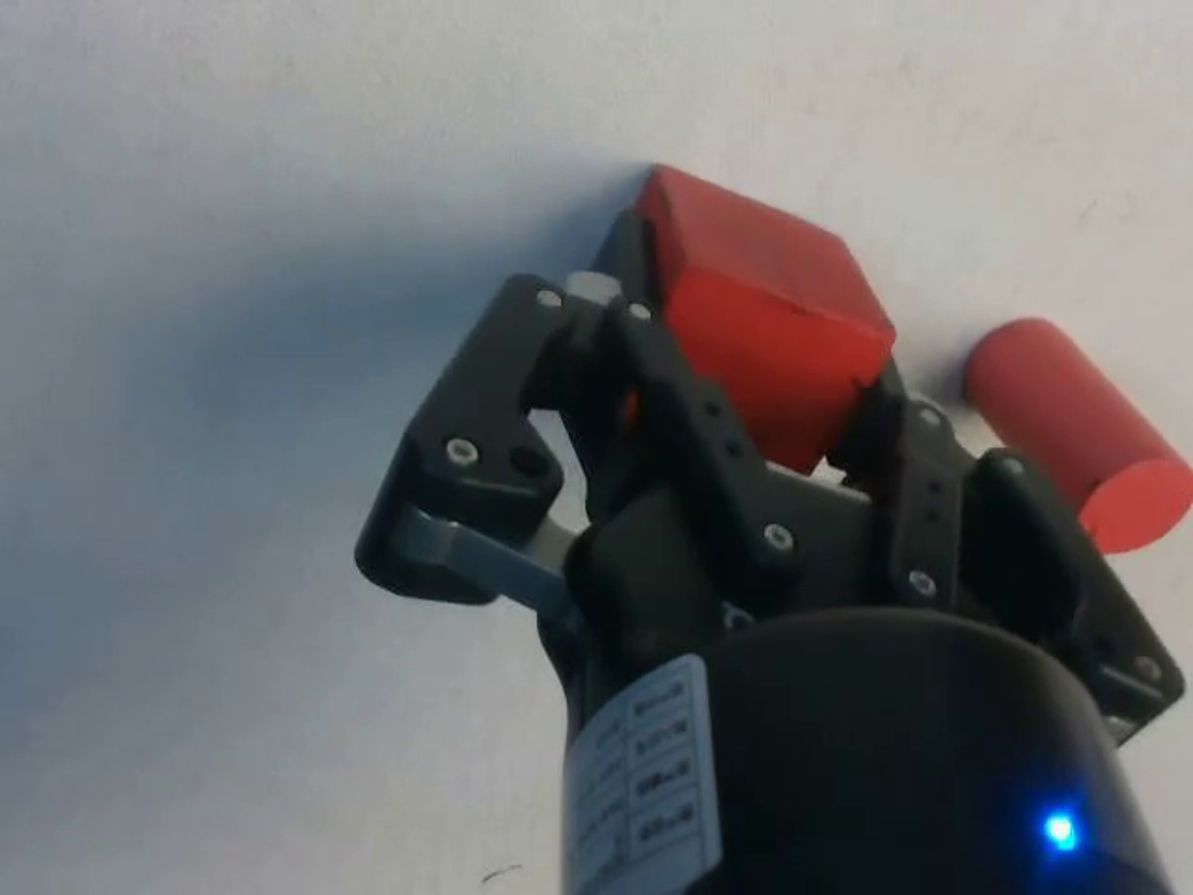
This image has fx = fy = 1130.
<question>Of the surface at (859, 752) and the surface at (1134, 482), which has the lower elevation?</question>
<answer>the surface at (1134, 482)</answer>
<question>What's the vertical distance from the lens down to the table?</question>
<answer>~23 centimeters</answer>
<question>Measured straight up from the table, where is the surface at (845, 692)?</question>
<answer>~17 centimeters</answer>
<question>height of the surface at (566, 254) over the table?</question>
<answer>~0 centimeters</answer>
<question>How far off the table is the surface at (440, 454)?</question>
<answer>~11 centimeters</answer>
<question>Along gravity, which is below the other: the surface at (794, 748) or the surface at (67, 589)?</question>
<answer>the surface at (67, 589)</answer>
